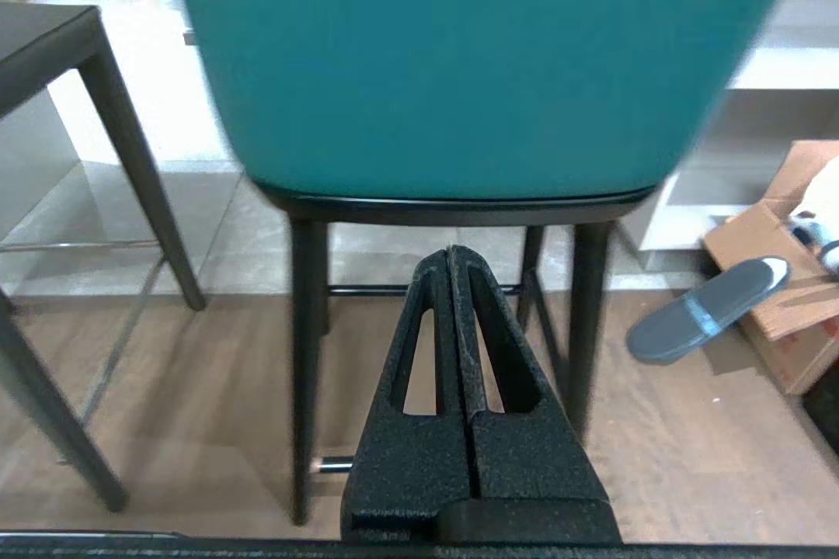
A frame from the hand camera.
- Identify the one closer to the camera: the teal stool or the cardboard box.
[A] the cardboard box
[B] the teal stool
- B
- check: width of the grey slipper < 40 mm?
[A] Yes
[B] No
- B
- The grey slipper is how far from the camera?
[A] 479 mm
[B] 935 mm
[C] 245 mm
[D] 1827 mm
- B
